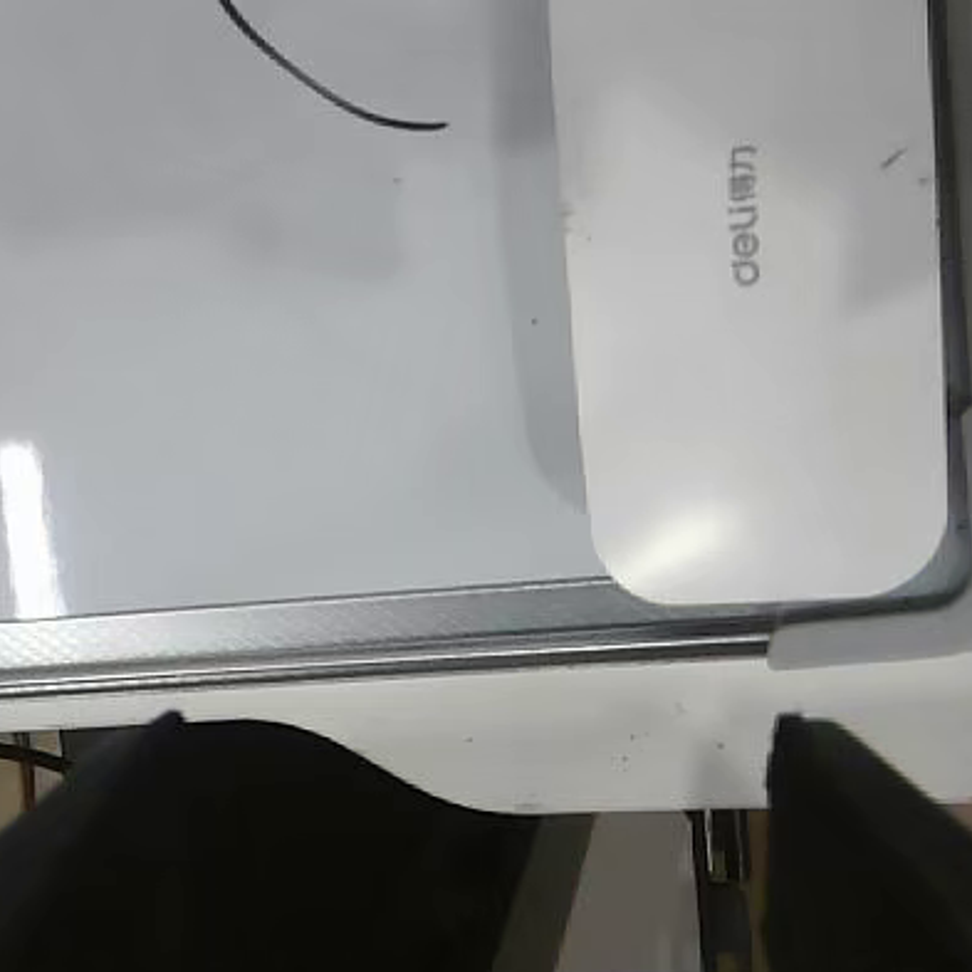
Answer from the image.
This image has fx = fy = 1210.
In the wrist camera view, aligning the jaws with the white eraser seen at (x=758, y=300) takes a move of 51 mm right and 27 mm up.
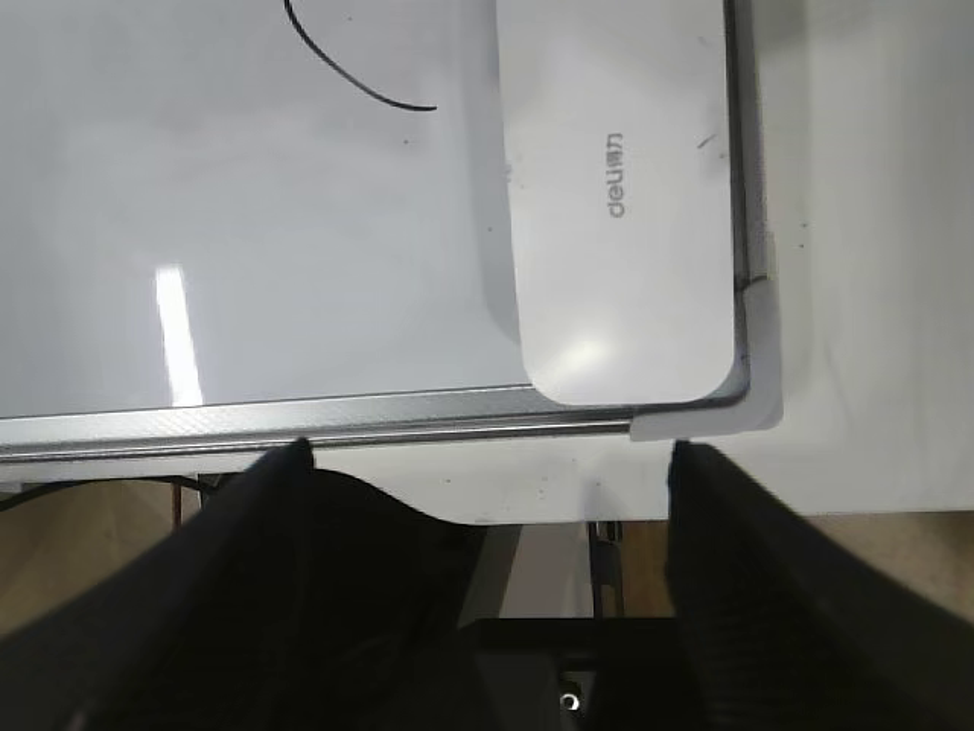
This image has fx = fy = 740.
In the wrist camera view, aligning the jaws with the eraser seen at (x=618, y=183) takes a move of 39 mm right and 27 mm up.
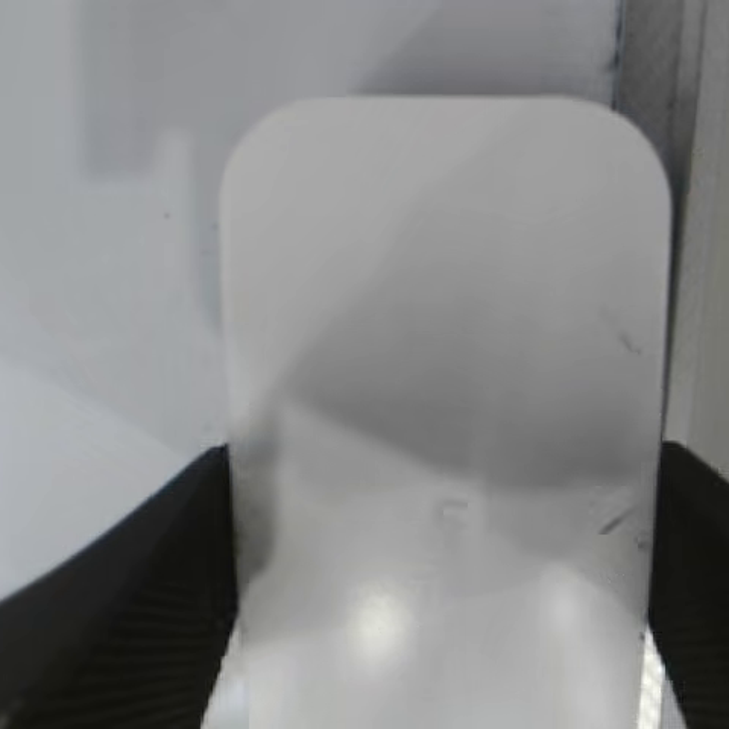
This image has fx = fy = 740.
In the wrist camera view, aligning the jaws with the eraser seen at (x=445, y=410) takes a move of 1 mm right and 22 mm up.
